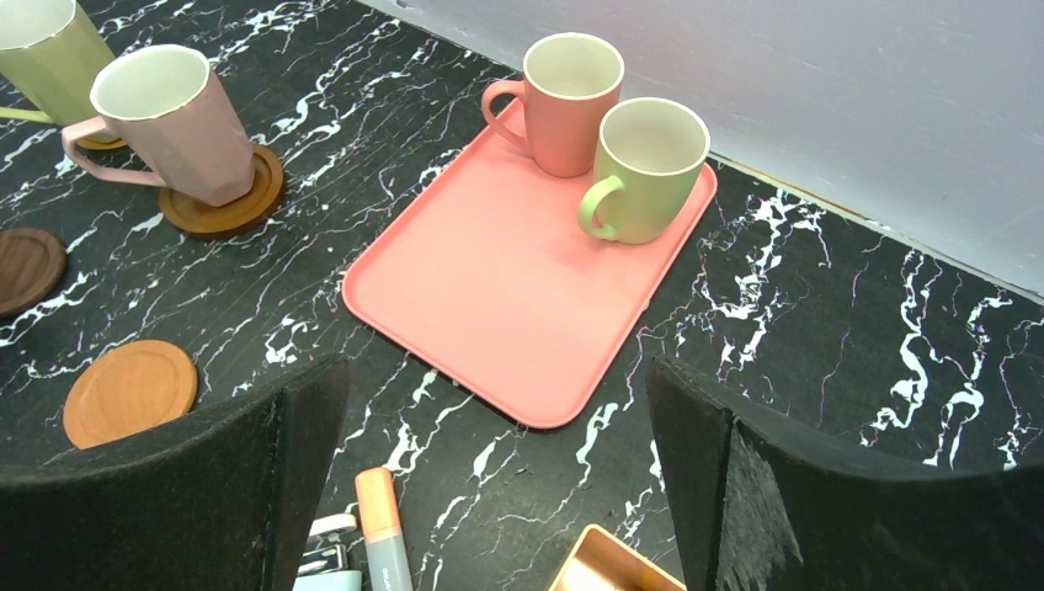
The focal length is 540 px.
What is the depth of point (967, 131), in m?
0.410
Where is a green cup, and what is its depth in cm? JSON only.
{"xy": [56, 54], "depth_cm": 43.1}
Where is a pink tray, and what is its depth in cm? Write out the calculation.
Location: (488, 286)
Edge pixels: (432, 182), (642, 311)
Span in pixels = sqrt((642 - 432)^2 + (311 - 182)^2) = 246 px
Actual span ≈ 22.1 cm
Depth = focal length * actual span / span in pixels = 540 * 22.1 / 246 = 48.5 cm
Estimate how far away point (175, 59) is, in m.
0.409
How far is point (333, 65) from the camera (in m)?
0.584
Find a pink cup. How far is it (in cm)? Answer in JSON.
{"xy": [168, 113], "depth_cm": 37.4}
